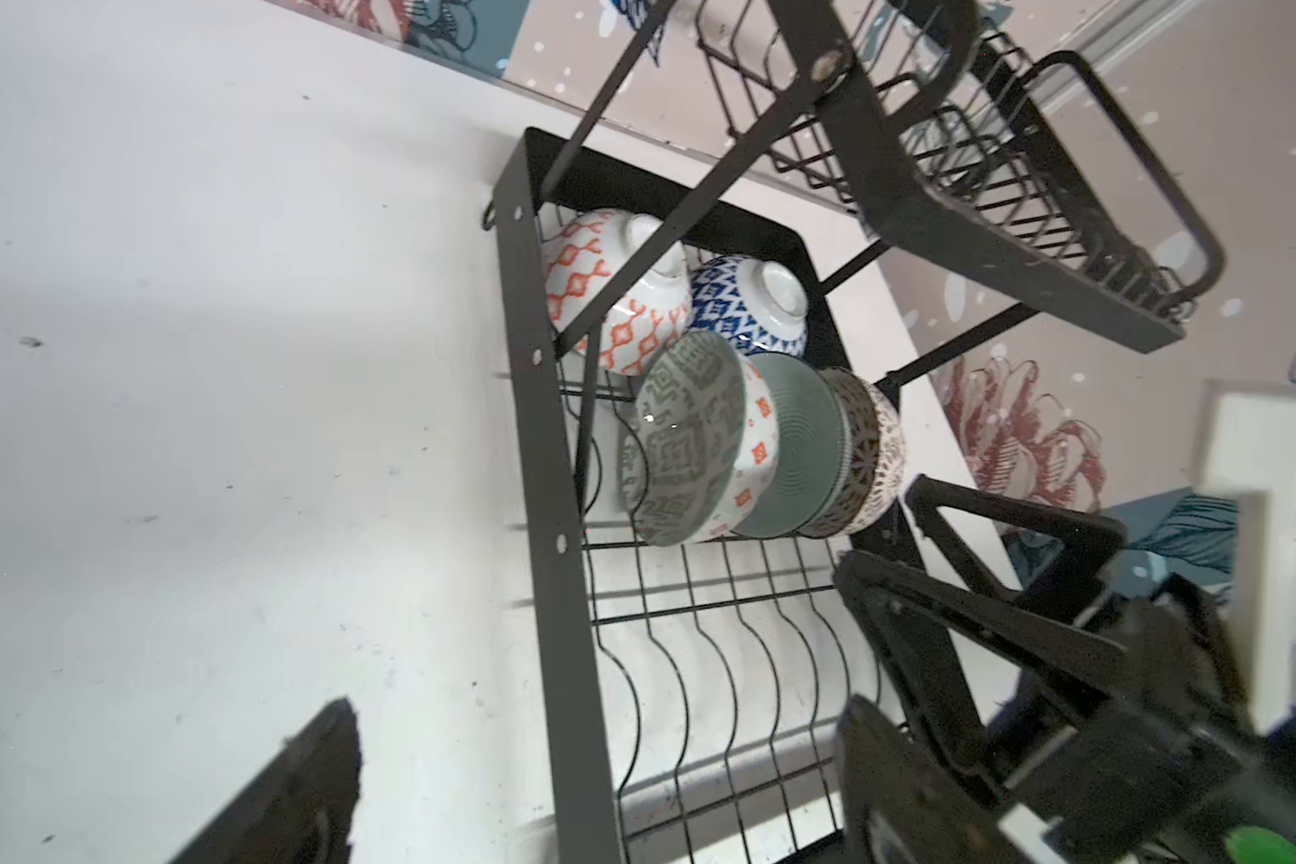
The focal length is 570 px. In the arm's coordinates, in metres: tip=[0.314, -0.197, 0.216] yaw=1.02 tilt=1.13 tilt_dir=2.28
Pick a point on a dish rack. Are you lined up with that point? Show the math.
Dish rack: pixel (708, 656)
Where the gripper would land if lowered straight down: (335, 760)
Error right in the image ≈ 0.208 m
Error up in the image ≈ 0.055 m
Image right, in the arm's axes = (cos(yaw), sin(yaw)) = (cos(1.02), sin(1.02)) = (0.523, 0.852)
Image up, in the arm's axes = (-sin(yaw), cos(yaw)) = (-0.852, 0.523)
Move = error right * image right + error up * image up = 0.208 * (0.523, 0.852) + 0.055 * (-0.852, 0.523) = (0.062, 0.206) m
New position = tip + move = (0.314, -0.197) + (0.062, 0.206) = (0.376, 0.009) m
Length of the move = sqrt(0.062^2 + 0.206^2) = 0.215 m
Lined up (within 0.02 m)? 0.215 >= 0.02, so no
